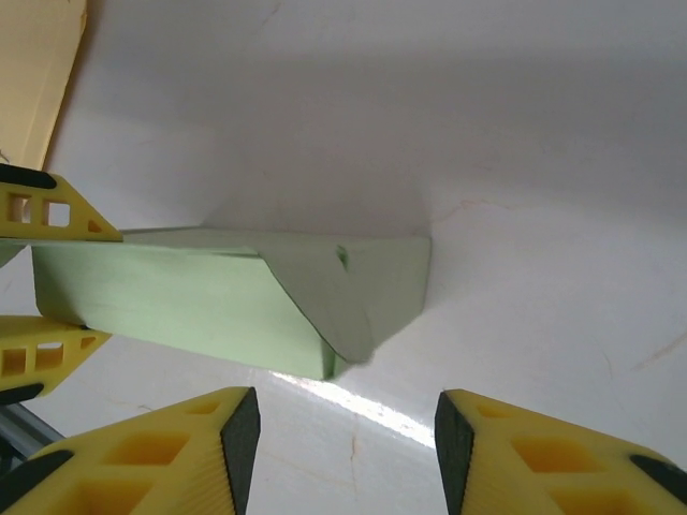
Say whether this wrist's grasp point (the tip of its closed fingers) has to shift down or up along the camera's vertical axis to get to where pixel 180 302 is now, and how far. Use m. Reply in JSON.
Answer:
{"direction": "up", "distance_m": 0.019}

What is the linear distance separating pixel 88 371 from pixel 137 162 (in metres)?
0.171

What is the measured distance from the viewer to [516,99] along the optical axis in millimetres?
196

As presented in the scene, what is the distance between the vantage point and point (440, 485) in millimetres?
214

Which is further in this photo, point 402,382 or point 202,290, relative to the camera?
point 402,382

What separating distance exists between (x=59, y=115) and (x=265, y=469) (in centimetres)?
31.7

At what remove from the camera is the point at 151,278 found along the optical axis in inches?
5.75

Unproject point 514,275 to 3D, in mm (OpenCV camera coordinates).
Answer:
(81, 8, 198)

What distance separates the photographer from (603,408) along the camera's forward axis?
0.183m

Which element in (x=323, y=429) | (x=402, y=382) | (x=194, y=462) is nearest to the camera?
(x=194, y=462)

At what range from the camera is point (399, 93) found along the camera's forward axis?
0.719ft

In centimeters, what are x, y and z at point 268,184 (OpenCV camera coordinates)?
(-4.4, -4.4, 25.5)

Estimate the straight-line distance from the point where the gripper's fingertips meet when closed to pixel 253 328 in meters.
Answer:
0.047

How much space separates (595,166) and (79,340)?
0.760 feet

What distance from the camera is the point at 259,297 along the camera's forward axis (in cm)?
12.5

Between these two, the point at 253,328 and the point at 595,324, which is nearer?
the point at 253,328

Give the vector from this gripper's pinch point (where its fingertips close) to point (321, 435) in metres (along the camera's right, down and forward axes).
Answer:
(-0.013, 0.069, 0.150)

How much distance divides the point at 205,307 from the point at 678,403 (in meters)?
0.192

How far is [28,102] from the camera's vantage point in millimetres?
350

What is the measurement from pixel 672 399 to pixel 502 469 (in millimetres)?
163

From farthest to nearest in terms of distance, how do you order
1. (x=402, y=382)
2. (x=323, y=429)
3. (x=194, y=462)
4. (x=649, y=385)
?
1. (x=323, y=429)
2. (x=402, y=382)
3. (x=649, y=385)
4. (x=194, y=462)

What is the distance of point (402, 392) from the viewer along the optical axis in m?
0.222

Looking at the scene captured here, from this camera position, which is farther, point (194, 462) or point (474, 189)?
point (474, 189)

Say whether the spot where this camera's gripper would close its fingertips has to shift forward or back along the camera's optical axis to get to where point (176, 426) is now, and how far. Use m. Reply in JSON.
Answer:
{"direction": "back", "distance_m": 0.022}

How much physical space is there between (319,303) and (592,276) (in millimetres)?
141

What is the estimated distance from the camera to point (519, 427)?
0.072 meters

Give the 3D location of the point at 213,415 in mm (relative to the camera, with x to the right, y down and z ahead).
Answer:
(-23, 29, 76)
